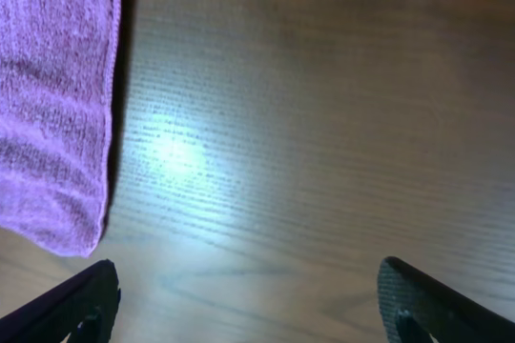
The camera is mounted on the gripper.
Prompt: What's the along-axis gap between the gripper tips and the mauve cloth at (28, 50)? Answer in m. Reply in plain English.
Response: Measured along the approach axis, the fingertips are short of the mauve cloth at (28, 50) by 0.127m.

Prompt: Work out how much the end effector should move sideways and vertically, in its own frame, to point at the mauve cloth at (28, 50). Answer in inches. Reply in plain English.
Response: To line the gripper up with the mauve cloth at (28, 50) in its own frame, it should move 5.2in left and 2.4in up.

